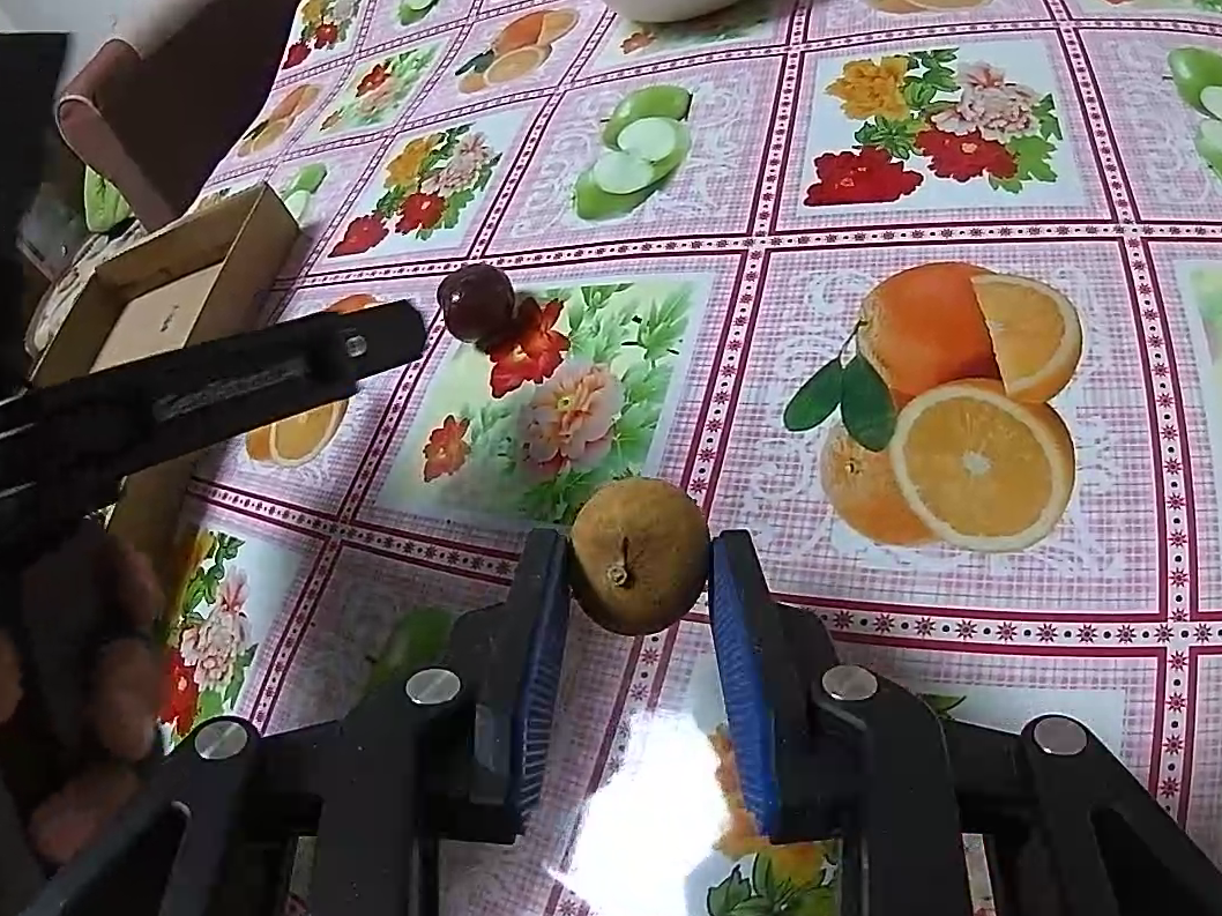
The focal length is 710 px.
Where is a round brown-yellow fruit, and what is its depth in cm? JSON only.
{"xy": [640, 553], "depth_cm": 11.0}
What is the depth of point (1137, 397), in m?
0.15
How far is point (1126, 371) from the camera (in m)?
0.15
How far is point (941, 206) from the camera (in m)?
0.21
